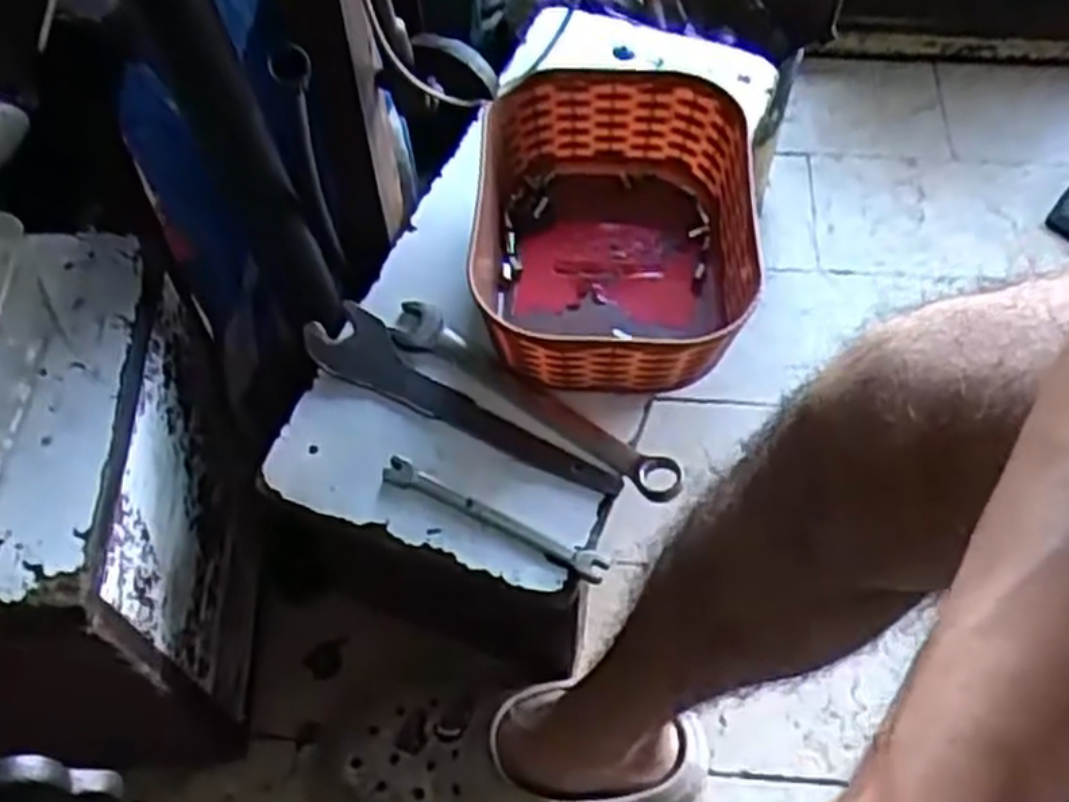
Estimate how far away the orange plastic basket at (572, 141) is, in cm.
60.2
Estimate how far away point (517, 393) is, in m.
0.576
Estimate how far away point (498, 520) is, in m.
0.535
